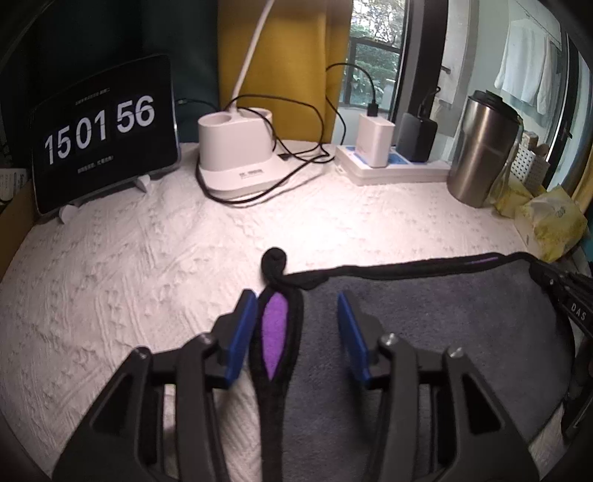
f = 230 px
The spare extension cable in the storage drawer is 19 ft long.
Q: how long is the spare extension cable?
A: 19 ft
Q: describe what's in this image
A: A gripper with blue-tipped fingers is over a dark grey cloth with black trim on a white-covered table, with a clock display, charging gear, a metal tumbler and a window behind.
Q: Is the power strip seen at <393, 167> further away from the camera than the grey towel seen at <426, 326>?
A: yes
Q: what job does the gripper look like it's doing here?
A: It looks like it's handling or folding the dark grey cloth.
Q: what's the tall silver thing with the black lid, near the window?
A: a stainless steel tumbler
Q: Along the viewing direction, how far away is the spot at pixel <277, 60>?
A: 205 mm
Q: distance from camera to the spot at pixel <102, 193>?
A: 229 mm
